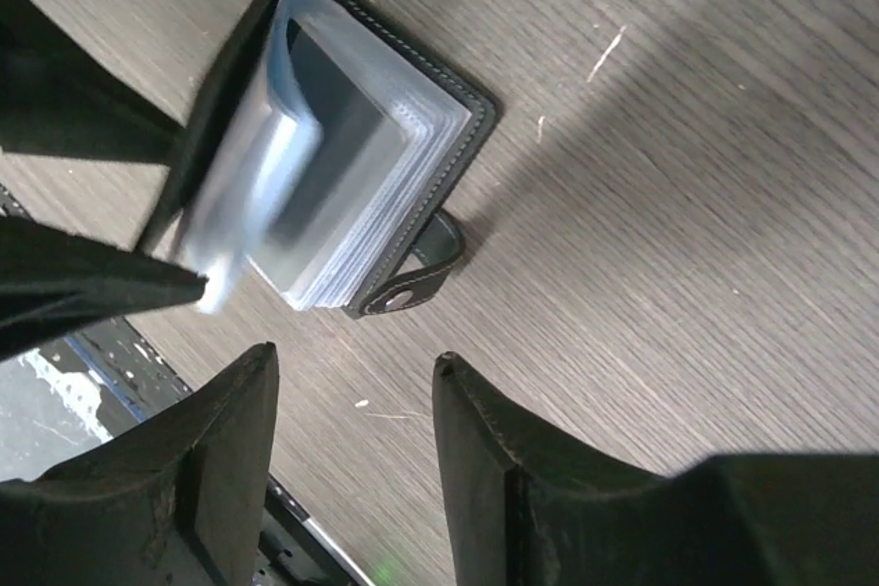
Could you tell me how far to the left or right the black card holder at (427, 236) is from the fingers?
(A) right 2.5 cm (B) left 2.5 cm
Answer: (A)
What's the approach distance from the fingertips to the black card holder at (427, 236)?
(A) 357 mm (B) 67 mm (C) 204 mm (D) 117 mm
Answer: (B)
